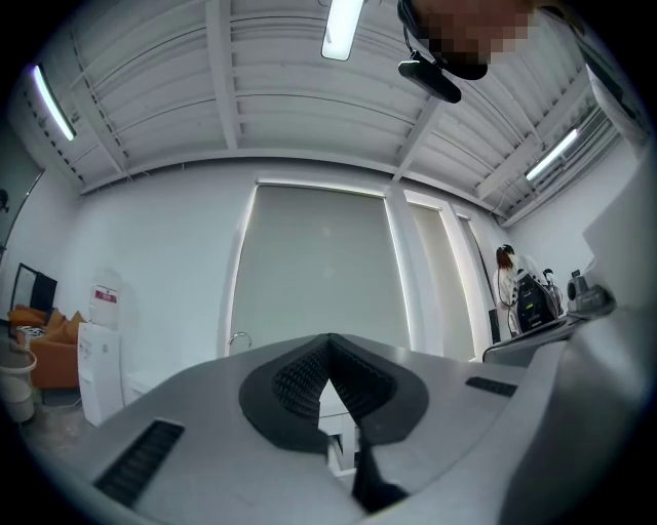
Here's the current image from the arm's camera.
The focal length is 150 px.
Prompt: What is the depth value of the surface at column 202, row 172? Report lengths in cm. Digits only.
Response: 132.2

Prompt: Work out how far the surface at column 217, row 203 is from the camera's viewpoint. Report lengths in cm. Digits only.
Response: 120.7

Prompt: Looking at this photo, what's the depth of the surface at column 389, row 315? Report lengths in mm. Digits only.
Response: 1282

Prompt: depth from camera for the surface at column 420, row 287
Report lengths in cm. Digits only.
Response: 125.9

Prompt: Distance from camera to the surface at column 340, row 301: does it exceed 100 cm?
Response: Yes.

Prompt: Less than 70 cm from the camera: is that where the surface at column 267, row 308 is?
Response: No.

